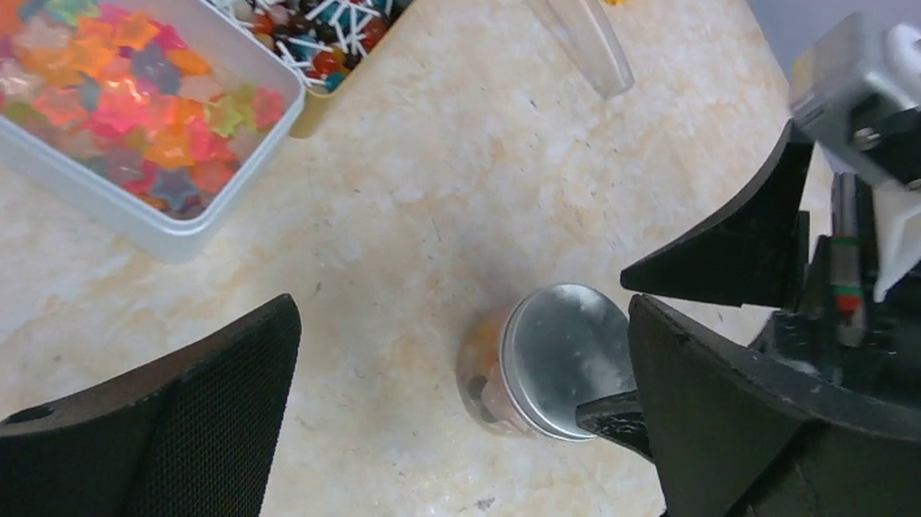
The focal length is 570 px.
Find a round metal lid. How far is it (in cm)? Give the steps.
Location: (563, 344)
Edges: (556, 286), (576, 439)
Span in the image = √((576 - 556)² + (439 - 286)²) = 154 px
Real span ≈ 7.9 cm
Distance = focal length × real span / span in the image = 570 × 7.9 / 154 = 29.2 cm
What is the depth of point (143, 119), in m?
0.279
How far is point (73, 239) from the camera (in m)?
0.265
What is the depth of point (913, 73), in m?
0.151
